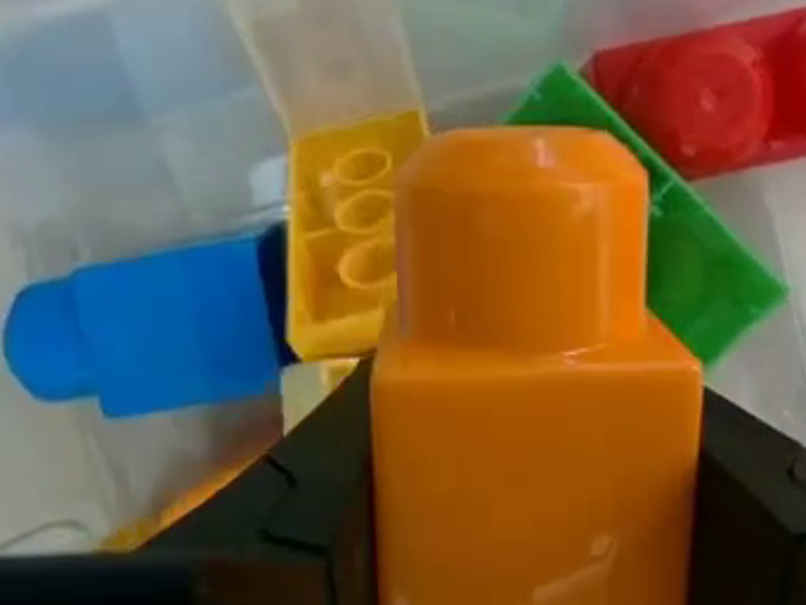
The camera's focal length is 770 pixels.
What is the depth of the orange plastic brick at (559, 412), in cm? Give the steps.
Actual size: about 3.0 cm
Endpoints: (372, 412), (698, 412)
Size in pixels = 698 - 372 = 326 px
Depth = focal length * actual size / size in pixels = 770 * 3.0 / 326 = 7.1 cm
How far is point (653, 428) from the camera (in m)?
0.07
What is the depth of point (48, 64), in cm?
17.9
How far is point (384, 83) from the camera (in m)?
0.18
